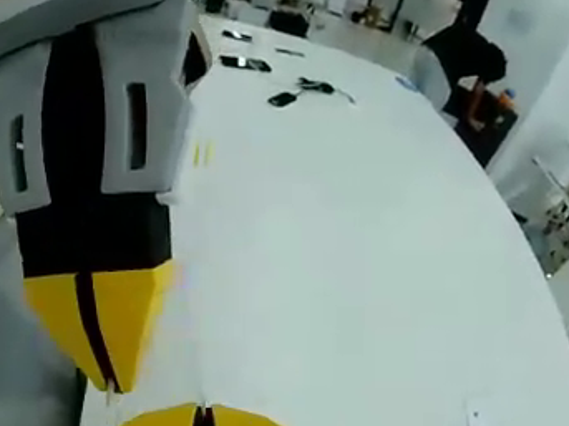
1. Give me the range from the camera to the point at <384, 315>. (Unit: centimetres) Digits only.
54.0
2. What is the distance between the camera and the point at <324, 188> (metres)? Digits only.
0.716
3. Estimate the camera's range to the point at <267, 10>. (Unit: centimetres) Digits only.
446.4
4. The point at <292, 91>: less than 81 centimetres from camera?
nope
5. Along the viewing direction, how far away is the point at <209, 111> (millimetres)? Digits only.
778
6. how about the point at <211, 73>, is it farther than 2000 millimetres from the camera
nope
